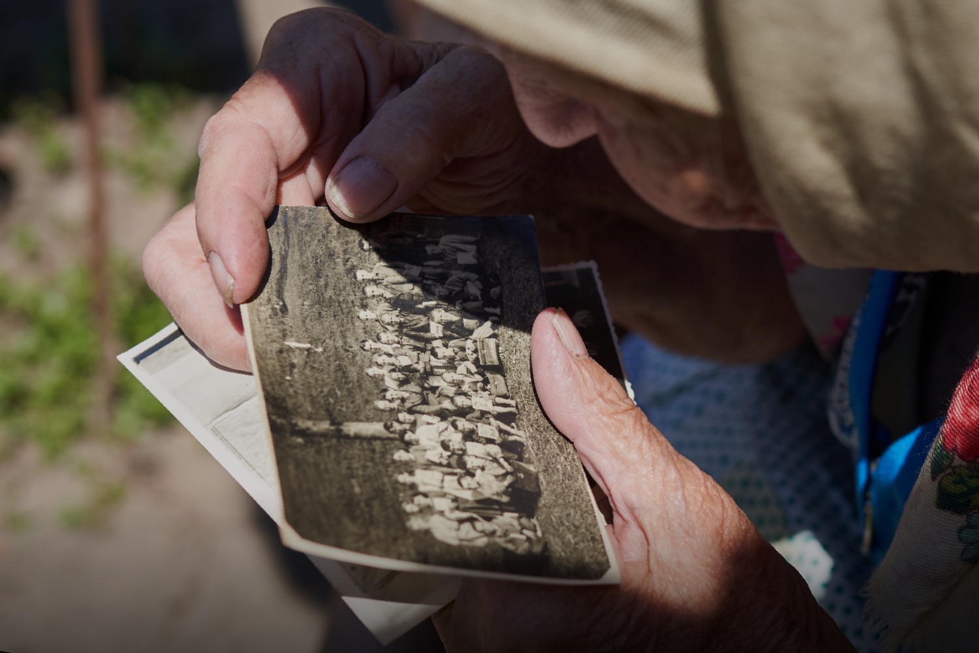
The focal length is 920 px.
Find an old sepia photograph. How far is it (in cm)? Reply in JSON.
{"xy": [417, 400], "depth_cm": 28.4}
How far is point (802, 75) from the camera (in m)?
0.20
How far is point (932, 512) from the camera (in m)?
0.28
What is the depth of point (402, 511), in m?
0.26
